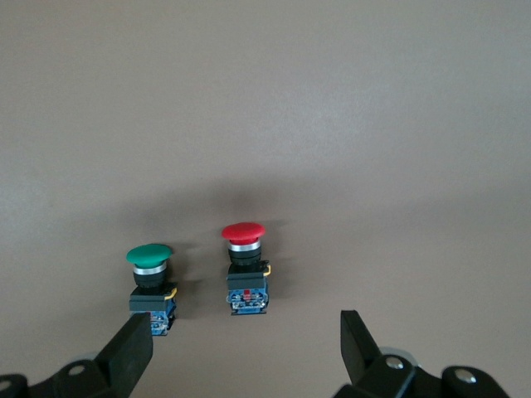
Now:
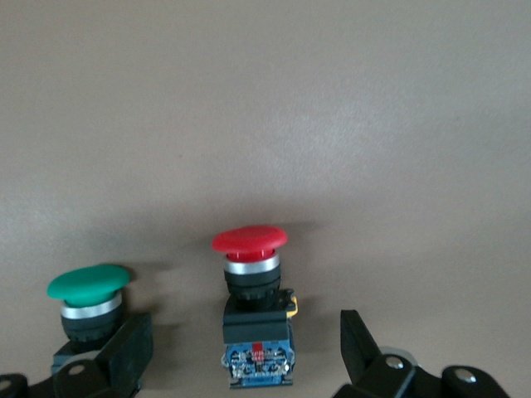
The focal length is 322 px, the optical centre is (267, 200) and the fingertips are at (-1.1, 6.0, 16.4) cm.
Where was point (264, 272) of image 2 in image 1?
[251, 250]
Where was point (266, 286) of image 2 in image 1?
[252, 258]
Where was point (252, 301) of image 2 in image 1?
[244, 266]
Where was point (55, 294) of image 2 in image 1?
[130, 260]
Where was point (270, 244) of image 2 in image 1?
[255, 234]
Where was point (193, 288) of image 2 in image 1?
[209, 259]
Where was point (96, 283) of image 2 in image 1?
[152, 255]
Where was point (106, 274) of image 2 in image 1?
[158, 250]
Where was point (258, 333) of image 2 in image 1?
[247, 284]
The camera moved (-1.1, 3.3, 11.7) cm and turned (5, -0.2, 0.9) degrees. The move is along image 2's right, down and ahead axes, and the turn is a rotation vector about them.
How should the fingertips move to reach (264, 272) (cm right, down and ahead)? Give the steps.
Same point in image 1: (251, 250)
Lens distortion: small
With the camera's turn undone = (251, 250) rotated by (-5, 0.2, -0.9) degrees = (253, 279)
Disparity in x = 253 − 264 = -11 px
Pixels from centre = 253 − 267 = -14 px
Depth = (focal length × move right − pixels from centre × move ahead) ÷ disparity = (322 × (-1.1) − (-14) × 11.7) ÷ (-11) = (-354.2 − (-163.8)) ÷ (-11) = -190.4 ÷ (-11) = 17.3 cm
Right of the camera = (x − centre x) × depth ÷ focal length = (264 − 267) × 17.3 ÷ 322 = -0.2 cm
Down from the camera = (y − centre y) × depth ÷ focal length = (272 − 200) × 17.3 ÷ 322 = 3.9 cm
From the fingertips = (right, down, depth) − fingertips = (-0.2, 3.9, 17.3) − (-1.1, 6.0, 16.4) = (0.9, -2.1, 0.9) cm
Between the fingers? no
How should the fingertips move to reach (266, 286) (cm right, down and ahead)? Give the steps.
Same point in image 1: (252, 258)
Lens distortion: small
With the camera's turn undone = (252, 258) rotated by (-5, 0.2, -0.9) degrees = (254, 288)
Disparity in x = 254 − 266 = -12 px
Pixels from centre = 254 − 267 = -13 px
Depth = (focal length × move right − pixels from centre × move ahead) ÷ disparity = (322 × (-1.1) − (-13) × 11.7) ÷ (-12) = (-354.2 − (-152.1)) ÷ (-12) = -202.1 ÷ (-12) = 16.8 cm
Right of the camera = (x − centre x) × depth ÷ focal length = (266 − 267) × 16.8 ÷ 322 = -0.1 cm
Down from the camera = (y − centre y) × depth ÷ focal length = (286 − 200) × 16.8 ÷ 322 = 4.5 cm
From the fingertips = (right, down, depth) − fingertips = (-0.1, 4.5, 16.8) − (-1.1, 6.0, 16.4) = (1.0, -1.5, 0.4) cm
Between the fingers? maybe
